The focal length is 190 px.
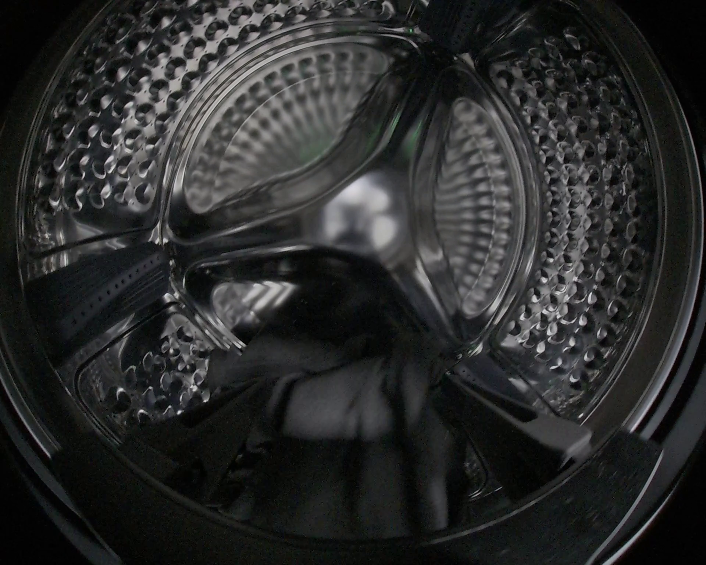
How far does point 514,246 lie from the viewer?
0.209 m

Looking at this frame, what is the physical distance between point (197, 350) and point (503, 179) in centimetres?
44.3

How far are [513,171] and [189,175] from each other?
40.9 centimetres

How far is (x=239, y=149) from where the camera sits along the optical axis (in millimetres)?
155

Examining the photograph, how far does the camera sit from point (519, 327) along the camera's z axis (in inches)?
7.38

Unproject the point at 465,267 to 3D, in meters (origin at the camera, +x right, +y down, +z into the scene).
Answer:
(0.153, -0.019, 0.234)

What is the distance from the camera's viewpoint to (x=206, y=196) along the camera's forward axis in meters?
0.179

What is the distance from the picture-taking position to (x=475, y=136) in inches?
6.93

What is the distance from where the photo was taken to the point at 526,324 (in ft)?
0.589

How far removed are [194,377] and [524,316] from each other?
1.279 feet

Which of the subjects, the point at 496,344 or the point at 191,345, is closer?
the point at 191,345

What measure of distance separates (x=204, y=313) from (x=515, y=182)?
1.485 ft

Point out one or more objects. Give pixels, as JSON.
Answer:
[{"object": "drum", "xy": [574, 184]}]

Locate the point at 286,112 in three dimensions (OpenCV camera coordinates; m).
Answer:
(-0.073, -0.187, 0.159)

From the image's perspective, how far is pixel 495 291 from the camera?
0.232m

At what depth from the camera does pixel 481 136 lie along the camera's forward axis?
0.569ft
